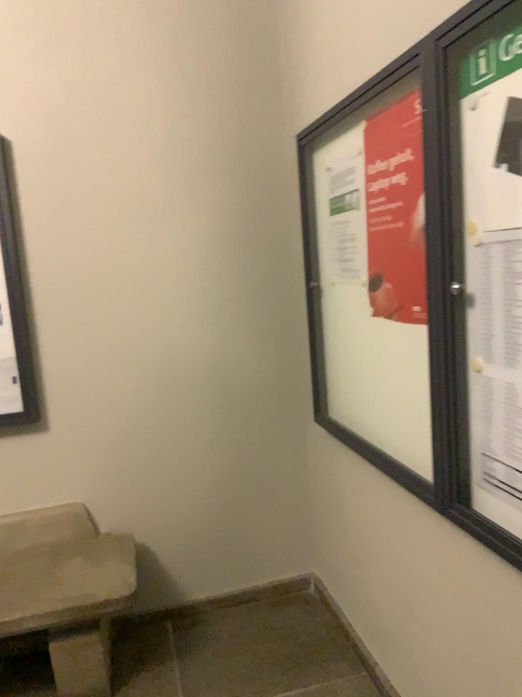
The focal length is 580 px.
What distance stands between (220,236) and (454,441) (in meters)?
1.45

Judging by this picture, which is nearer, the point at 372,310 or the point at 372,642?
the point at 372,310

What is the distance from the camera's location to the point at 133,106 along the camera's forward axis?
2.34 m

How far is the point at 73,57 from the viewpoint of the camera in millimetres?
2266

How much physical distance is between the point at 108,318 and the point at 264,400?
0.76 meters

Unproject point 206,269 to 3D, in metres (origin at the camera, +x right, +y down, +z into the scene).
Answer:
(-0.23, -0.30, 2.49)

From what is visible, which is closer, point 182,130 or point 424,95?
point 424,95

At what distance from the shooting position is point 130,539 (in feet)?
8.19

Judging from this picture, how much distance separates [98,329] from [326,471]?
1129mm

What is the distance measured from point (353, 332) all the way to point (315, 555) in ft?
4.16

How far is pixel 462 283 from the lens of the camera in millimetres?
1323

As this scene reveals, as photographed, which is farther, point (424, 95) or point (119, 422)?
point (119, 422)

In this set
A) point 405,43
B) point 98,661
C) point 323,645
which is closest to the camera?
point 405,43

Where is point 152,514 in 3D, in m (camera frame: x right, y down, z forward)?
(-0.47, 0.76, 2.55)

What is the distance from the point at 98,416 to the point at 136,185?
97cm

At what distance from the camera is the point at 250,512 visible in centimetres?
265

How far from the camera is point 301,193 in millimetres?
2273

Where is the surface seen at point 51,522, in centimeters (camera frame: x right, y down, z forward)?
(-85, 74, 238)

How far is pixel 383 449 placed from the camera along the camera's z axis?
1878 millimetres

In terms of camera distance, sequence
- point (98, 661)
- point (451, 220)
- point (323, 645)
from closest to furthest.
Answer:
point (451, 220) < point (98, 661) < point (323, 645)

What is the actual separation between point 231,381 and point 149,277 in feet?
1.86

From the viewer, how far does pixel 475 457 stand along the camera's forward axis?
4.43 feet

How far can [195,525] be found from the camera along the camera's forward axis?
260 cm
